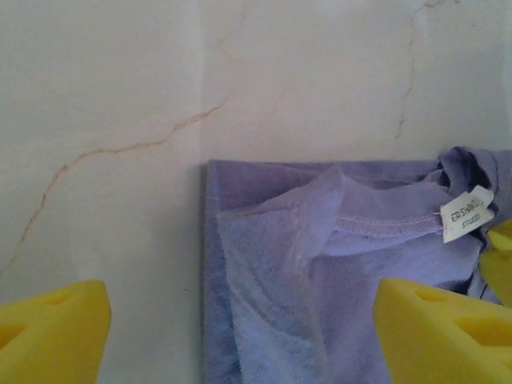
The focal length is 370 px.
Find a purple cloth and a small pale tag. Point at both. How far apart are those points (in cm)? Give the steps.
Purple cloth: at (305, 237), depth ≈ 12.2 cm
Small pale tag: at (465, 213), depth ≈ 16.8 cm
Gap across the image ≈ 8.3 cm
Depth gap = 16.8 - 12.2 = 4.6 cm
Distance = √(gap across the image² + depth gap²) = √(8.3² + 4.6²) = 9.5 cm
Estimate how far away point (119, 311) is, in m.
0.128
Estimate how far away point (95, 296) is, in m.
0.087
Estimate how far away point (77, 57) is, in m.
0.133
